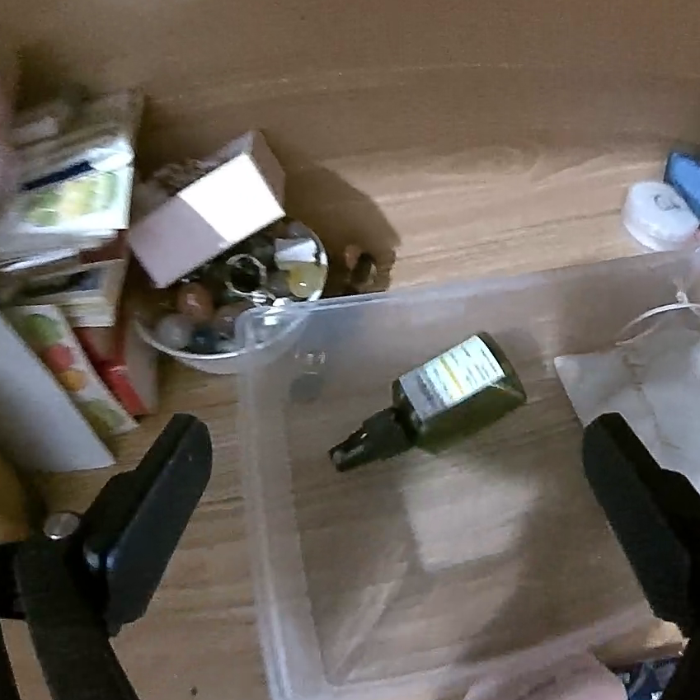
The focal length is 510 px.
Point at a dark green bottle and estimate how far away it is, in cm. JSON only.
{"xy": [460, 391], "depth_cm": 22.3}
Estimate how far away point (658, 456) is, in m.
0.202
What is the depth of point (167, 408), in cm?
25.8
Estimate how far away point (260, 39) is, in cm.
22.8
